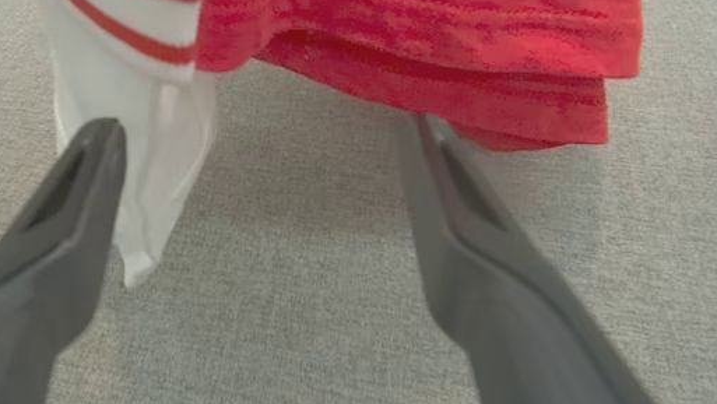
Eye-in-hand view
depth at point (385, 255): 26 cm.
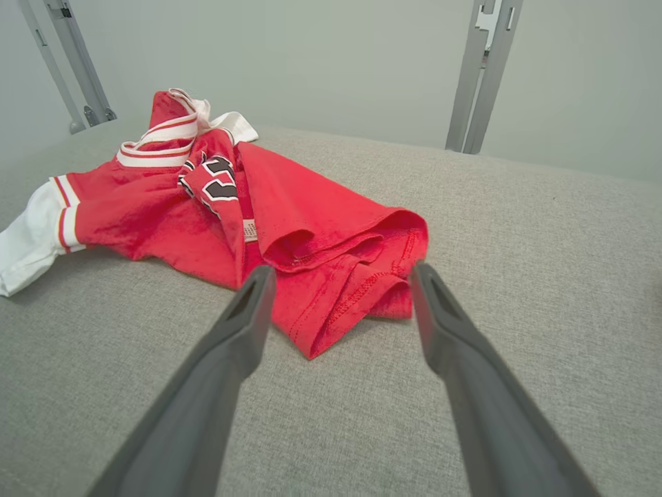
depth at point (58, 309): 26 cm.
